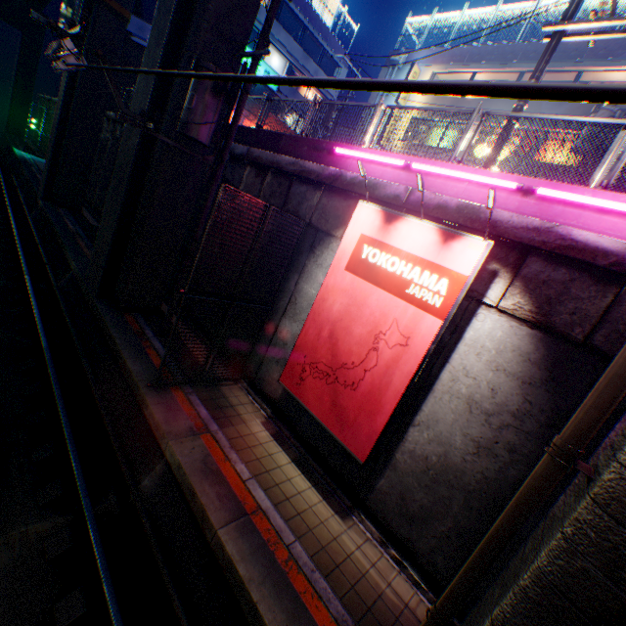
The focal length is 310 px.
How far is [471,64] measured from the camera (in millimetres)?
19219

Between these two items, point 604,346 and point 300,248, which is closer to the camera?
point 604,346

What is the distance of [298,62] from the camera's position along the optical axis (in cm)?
2834

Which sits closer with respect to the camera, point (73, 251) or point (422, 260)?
point (422, 260)

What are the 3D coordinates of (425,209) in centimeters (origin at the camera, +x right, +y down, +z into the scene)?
(213, -195, 591)

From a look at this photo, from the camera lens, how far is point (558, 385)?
4578mm

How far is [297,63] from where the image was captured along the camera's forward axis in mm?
28328

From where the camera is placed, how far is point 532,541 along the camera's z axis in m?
3.42

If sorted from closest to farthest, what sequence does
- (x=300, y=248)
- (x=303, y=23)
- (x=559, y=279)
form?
(x=559, y=279)
(x=300, y=248)
(x=303, y=23)

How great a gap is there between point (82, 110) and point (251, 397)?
19.5 metres

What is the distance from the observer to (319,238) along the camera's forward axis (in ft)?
25.6

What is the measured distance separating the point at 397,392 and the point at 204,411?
453 centimetres

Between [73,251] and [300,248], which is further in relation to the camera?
[73,251]

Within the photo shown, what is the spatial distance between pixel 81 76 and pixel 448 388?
76.4ft

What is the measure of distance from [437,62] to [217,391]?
24.9 meters

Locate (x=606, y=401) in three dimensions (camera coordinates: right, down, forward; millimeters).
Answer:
(2731, 822, 2908)

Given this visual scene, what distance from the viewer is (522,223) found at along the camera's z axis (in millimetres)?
4879

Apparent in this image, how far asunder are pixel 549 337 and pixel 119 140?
23.2 metres

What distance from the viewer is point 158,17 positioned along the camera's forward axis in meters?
8.91

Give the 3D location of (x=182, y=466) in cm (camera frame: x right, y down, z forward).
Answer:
(-241, 282, 577)

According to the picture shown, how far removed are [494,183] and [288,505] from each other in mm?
6944

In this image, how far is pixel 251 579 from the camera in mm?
4480

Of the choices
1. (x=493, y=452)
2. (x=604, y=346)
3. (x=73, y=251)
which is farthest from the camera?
(x=73, y=251)
